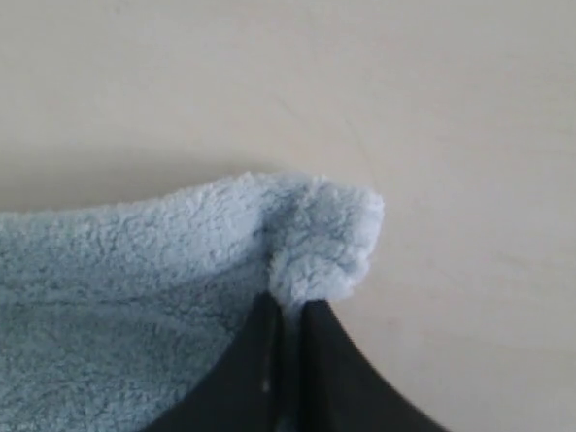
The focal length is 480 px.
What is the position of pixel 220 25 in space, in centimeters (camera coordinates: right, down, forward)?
(-1.8, -5.2, 13.0)

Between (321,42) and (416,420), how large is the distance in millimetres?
97

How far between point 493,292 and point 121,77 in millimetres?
112

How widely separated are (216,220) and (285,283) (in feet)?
0.07

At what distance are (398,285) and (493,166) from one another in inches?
1.56

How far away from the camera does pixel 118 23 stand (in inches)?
5.19

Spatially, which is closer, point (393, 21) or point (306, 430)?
point (306, 430)

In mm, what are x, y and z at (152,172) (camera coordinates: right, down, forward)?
(-36, -12, 128)

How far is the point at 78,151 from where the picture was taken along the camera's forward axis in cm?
12.9

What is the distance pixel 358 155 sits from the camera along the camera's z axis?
125 mm

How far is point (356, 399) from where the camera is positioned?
0.07 metres

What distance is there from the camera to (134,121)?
129 mm

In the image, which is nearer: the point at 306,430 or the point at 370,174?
the point at 306,430

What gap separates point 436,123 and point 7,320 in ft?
0.39

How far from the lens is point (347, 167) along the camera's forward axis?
0.410 ft

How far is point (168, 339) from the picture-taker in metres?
0.12

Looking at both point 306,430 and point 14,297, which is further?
point 14,297

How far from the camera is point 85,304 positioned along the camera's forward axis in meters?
0.12

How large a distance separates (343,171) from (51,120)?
8.0 cm

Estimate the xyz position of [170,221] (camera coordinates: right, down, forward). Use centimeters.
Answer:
(-2.8, 0.1, 11.6)

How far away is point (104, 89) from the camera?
13.0 cm
